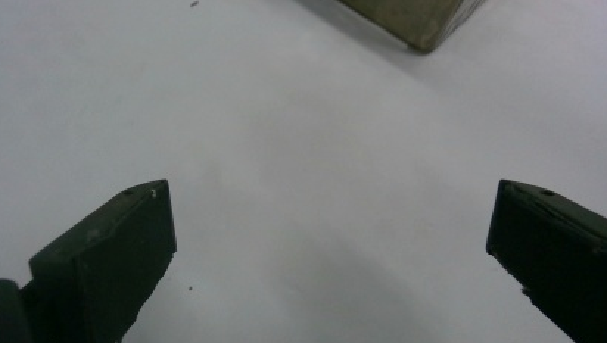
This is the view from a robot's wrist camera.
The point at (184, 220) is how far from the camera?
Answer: Roughly 14.2 cm
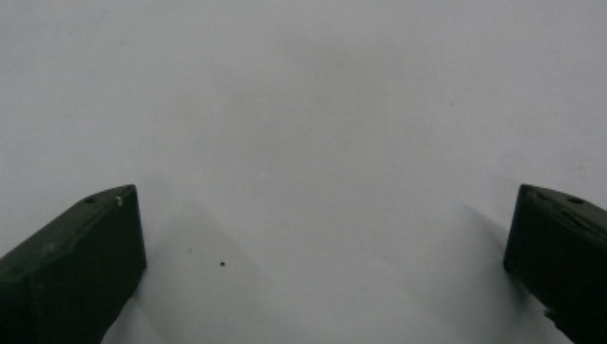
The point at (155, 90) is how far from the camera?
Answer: Roughly 12.1 cm
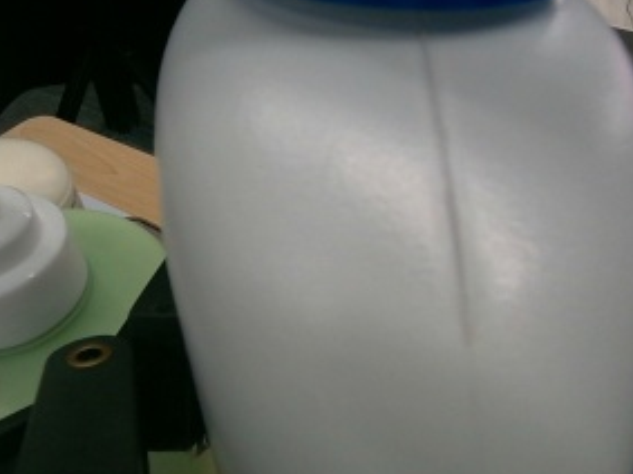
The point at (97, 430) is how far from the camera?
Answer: Roughly 6.1 cm
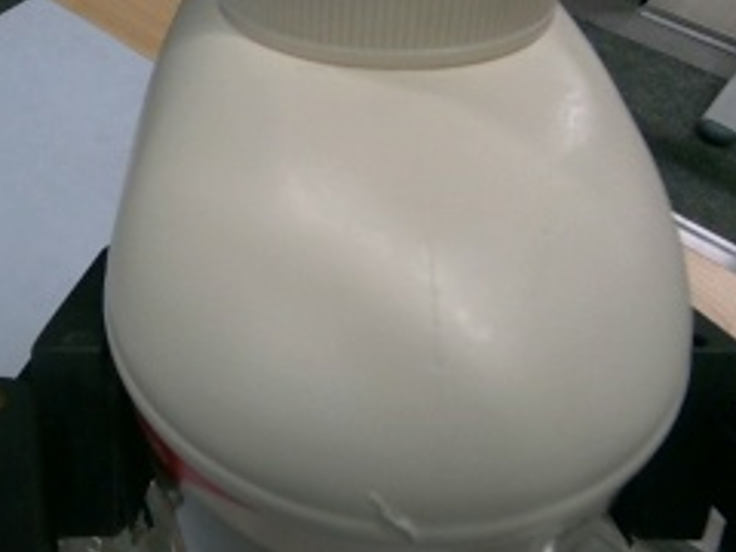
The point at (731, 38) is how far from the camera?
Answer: Roughly 145.6 cm
